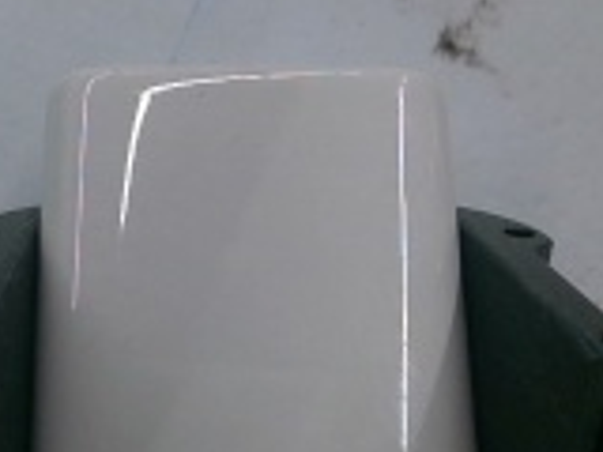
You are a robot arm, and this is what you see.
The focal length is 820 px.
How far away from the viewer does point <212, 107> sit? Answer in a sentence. The camera is separated from point <212, 107> by 84 millimetres.
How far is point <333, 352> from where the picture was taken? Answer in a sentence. In this image, the depth of point <333, 352> is roughly 77 millimetres.
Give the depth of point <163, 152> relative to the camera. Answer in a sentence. The image puts point <163, 152> at a depth of 82 millimetres.
